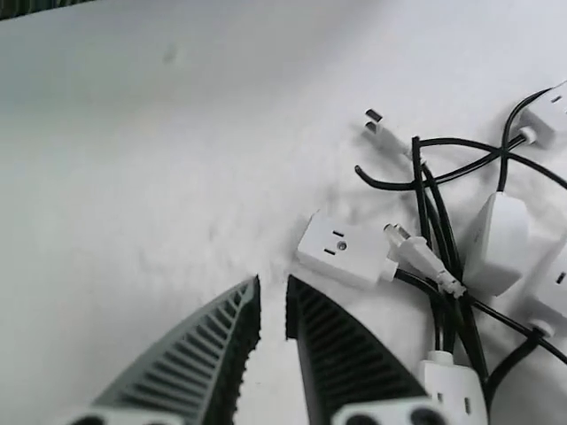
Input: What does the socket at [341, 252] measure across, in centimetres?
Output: About 3.3 centimetres.
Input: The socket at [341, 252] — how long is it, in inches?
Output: About 2.2 inches.
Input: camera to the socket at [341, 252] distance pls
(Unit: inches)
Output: About 9.0 inches.
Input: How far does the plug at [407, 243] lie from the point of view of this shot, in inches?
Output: About 8.8 inches.
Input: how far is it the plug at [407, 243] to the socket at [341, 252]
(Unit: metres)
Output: About 0.037 metres.
